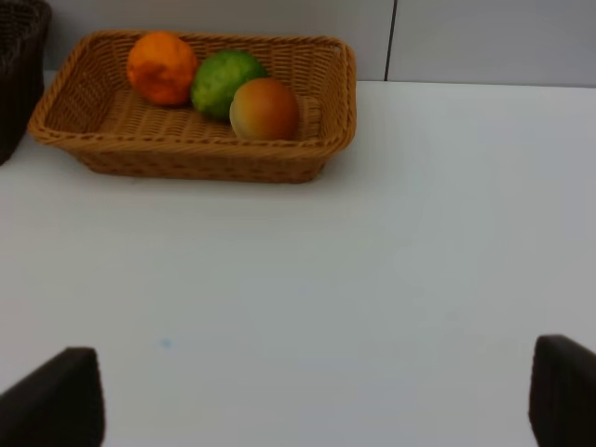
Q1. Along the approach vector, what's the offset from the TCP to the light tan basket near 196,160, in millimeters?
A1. 409 mm

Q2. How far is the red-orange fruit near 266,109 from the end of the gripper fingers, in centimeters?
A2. 43.4 cm

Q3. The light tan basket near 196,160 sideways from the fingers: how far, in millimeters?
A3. 97 mm left

